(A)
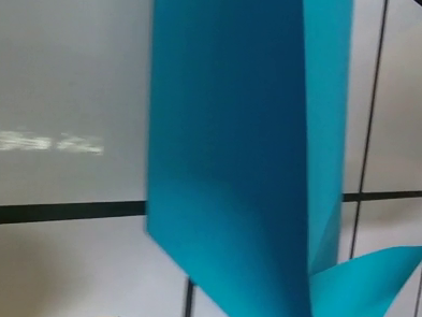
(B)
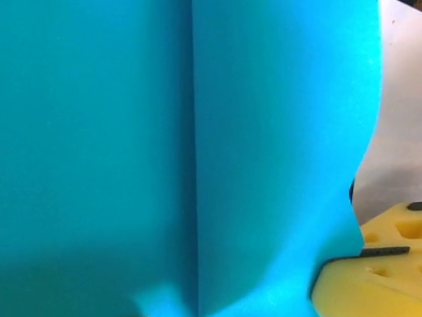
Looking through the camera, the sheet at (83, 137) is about 78 mm away.
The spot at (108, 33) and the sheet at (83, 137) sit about 19 mm from each other.
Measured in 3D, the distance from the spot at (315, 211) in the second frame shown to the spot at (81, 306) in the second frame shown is 53 mm.
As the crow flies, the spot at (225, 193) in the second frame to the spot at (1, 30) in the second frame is 49 mm.
